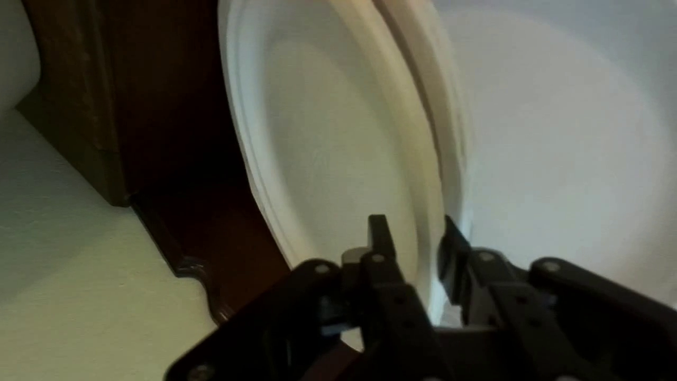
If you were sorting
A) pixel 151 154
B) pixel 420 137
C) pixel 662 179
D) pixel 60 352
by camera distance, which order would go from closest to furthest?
1. pixel 420 137
2. pixel 662 179
3. pixel 60 352
4. pixel 151 154

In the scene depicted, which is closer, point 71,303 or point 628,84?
point 628,84

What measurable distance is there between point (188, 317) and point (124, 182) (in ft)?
0.409

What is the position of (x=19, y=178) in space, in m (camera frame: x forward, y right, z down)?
(0.344, -0.284, -0.012)

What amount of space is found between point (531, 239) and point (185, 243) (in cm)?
27.2

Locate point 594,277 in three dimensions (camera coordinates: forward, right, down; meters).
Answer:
(0.115, 0.076, 0.025)

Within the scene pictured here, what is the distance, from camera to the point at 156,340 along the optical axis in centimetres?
30.4

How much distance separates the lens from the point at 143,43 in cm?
26.0

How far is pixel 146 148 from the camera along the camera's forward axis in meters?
0.320

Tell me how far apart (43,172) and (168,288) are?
161 mm

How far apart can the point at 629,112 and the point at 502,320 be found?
12.3cm

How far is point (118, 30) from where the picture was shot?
0.241 m

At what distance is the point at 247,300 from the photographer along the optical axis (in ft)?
1.069

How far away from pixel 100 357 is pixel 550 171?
0.324 m

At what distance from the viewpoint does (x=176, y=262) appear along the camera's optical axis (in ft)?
1.100

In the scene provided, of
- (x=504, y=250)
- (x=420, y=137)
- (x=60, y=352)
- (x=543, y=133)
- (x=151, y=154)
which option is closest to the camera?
(x=420, y=137)

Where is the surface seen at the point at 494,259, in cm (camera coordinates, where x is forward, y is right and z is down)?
(12.7, 5.0, 2.2)

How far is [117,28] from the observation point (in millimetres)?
239

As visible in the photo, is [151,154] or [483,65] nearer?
[483,65]

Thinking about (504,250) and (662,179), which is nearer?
(662,179)

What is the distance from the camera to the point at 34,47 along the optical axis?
0.267m

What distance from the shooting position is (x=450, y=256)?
0.143 m

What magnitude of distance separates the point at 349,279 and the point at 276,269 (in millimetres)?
233
